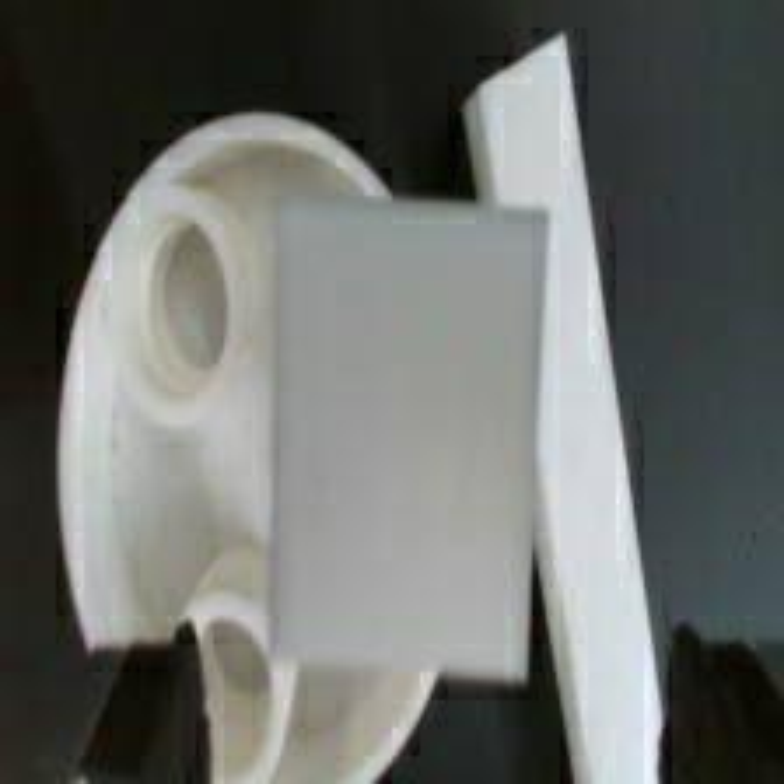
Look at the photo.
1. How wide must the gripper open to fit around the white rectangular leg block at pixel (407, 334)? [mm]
34
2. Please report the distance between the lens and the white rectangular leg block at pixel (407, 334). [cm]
7.0
